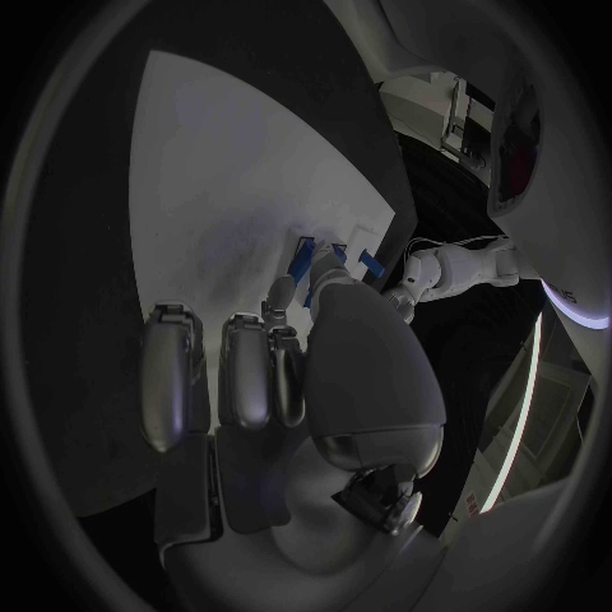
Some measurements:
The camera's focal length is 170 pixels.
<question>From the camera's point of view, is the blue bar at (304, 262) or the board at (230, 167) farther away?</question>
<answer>blue bar</answer>
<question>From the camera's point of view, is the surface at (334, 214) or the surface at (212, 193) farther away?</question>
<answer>surface at (334, 214)</answer>
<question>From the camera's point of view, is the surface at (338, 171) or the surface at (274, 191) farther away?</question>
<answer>surface at (338, 171)</answer>
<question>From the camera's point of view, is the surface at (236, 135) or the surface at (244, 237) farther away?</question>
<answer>surface at (244, 237)</answer>
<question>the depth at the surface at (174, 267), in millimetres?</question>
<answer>88</answer>
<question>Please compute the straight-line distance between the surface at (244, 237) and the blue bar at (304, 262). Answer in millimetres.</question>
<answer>55</answer>
